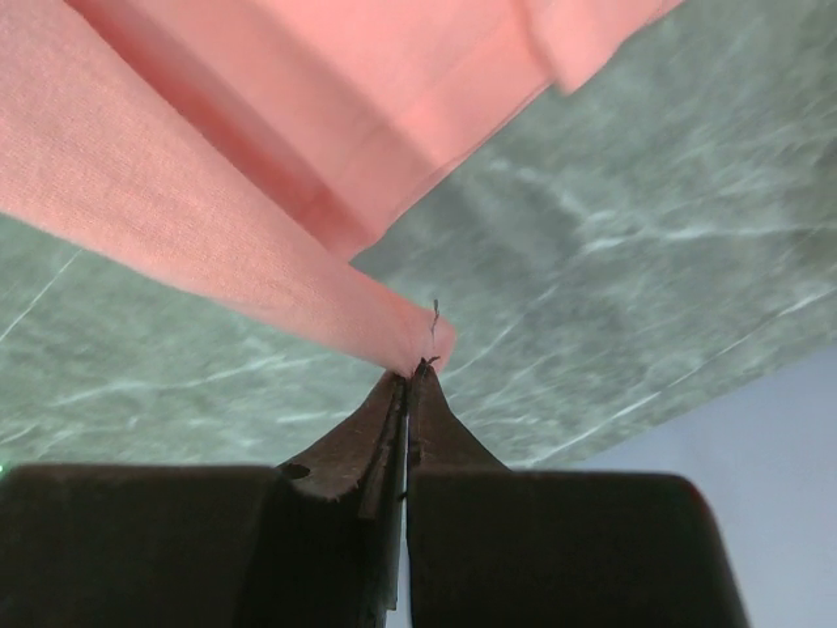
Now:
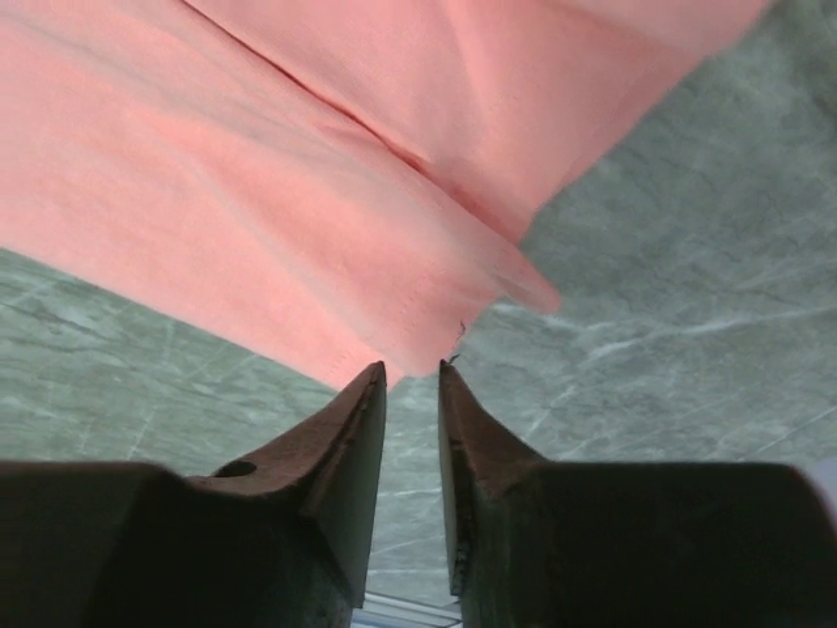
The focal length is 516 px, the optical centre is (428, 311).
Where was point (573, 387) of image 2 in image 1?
[555, 288]
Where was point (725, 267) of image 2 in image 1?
[717, 168]
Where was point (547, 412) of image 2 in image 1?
[521, 317]
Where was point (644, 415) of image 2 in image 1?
[601, 331]
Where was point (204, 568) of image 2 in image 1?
on the gripper
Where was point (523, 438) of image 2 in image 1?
[488, 349]
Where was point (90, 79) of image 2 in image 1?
out of view
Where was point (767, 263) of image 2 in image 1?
[747, 171]
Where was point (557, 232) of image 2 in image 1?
[606, 91]
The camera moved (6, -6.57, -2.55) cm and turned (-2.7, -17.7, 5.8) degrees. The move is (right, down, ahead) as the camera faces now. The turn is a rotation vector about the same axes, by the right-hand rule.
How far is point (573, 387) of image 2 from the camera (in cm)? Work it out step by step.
Same point in image 1: (555, 288)
Lens distortion: small
With the camera's turn undone = (555, 288) rotated by (2.7, 17.7, -5.8) degrees = (740, 235)
Shift in x = 740 - 573 = 167 px
Pixels from centre = 740 - 428 = 312 px
Depth = (focal length * move right - pixels from centre * move ahead) / shift = (516 * 6 - 312 * (-2.55)) / 167 = (3096 - (-795.6)) / 167 = 3891.6 / 167 = 23.3 cm
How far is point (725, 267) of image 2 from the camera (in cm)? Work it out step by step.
Same point in image 1: (717, 168)
Lens distortion: small
With the camera's turn undone = (717, 168) rotated by (2.7, 17.7, -5.8) degrees = (964, 51)
Shift in x = 964 - 725 = 239 px
Pixels from centre = 964 - 428 = 536 px
Depth = (focal length * move right - pixels from centre * move ahead) / shift = (516 * 6 - 536 * (-2.55)) / 239 = (3096 - (-1366.8)) / 239 = 4462.8 / 239 = 18.7 cm
